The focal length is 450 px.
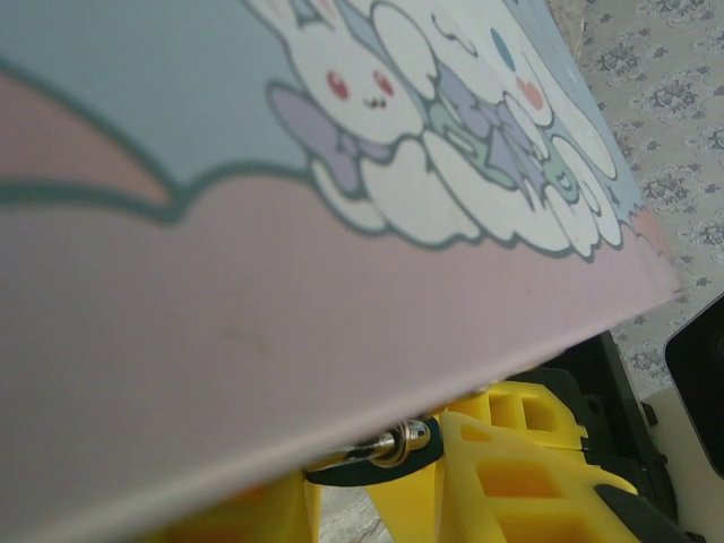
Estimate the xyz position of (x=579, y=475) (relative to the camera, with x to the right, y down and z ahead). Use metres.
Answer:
(0.031, 0.030, 0.065)

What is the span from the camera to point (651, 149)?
57.7cm

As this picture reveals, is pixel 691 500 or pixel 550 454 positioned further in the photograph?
pixel 691 500

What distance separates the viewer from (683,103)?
21.75 inches

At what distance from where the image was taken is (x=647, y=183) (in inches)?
22.93

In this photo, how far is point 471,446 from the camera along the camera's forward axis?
2.94 inches

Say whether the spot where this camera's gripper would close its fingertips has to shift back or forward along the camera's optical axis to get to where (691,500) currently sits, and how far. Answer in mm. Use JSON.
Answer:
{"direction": "forward", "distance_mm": 37}

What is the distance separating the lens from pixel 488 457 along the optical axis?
71 millimetres

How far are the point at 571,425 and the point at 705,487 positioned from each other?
0.040 m

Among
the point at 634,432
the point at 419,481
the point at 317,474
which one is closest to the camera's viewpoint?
the point at 317,474

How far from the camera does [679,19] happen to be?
549 mm

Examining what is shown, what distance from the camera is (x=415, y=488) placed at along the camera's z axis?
0.375ft

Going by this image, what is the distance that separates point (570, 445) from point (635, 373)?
1.901 feet

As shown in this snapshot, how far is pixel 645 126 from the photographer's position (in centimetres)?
57.9

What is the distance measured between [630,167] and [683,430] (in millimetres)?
558

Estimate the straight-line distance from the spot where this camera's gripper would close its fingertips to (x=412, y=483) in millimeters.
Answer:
31

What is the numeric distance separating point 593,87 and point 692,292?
0.305m

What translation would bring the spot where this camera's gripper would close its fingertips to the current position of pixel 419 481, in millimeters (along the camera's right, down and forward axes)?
(12, 19, 20)

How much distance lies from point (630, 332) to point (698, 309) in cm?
8.4

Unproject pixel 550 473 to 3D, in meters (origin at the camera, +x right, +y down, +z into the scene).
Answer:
(0.028, 0.031, 0.067)

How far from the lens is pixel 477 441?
77 mm

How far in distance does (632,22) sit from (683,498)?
0.649m

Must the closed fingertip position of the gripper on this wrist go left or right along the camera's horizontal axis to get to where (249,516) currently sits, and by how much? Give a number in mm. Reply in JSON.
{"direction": "left", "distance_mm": 17}

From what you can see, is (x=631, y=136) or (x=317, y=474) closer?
(x=317, y=474)

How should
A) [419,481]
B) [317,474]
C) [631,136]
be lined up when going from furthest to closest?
1. [631,136]
2. [419,481]
3. [317,474]

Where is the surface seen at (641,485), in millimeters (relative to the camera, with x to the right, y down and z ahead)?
(80, 62, 128)

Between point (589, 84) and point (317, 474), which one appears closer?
point (317, 474)
